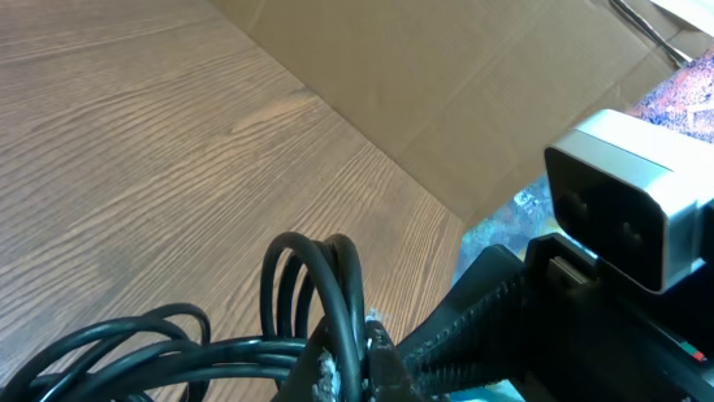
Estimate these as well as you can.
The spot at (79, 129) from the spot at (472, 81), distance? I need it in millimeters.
Around 583 mm, point to point.
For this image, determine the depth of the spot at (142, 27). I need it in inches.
Maybe 25.7 in.
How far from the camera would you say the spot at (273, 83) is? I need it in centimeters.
It's 76.8 cm away.
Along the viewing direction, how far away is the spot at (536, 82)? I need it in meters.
The camera is 0.683 m from the spot at (536, 82).
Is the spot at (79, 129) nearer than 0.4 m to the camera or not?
no
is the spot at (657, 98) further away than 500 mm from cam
yes
